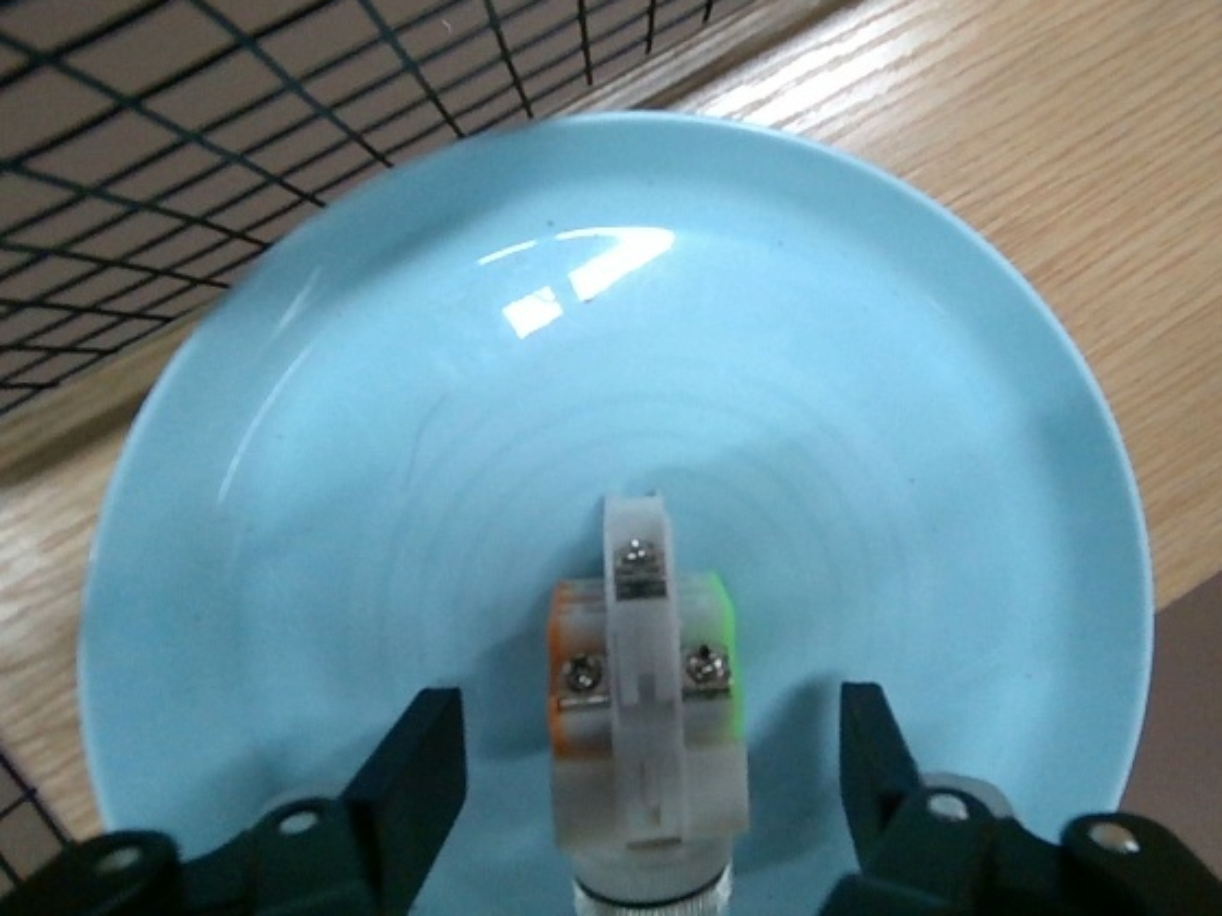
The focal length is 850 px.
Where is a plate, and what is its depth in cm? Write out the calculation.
Position in the image: (329, 458)
Opposite edges: (101, 514), (1142, 514)
Span in pixels = 1142 − 101 = 1041 px
True span ≈ 18.3 cm
Depth = focal length × true span ÷ span in pixels = 850 × 18.3 ÷ 1041 = 14.9 cm
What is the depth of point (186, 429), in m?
0.138
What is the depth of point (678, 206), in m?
0.154
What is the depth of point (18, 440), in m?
0.150
